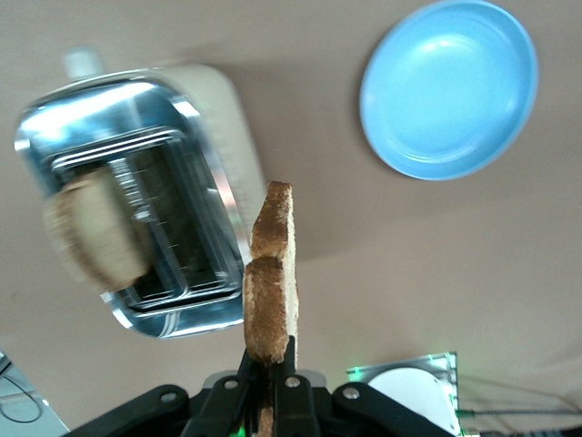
depth reading for the surface at (165,283): 13.2 inches
the surface at (438,353)/the slice at pixel (271,283) farther from lens: the surface at (438,353)
the surface at (177,26) observed depth: 15.5 inches
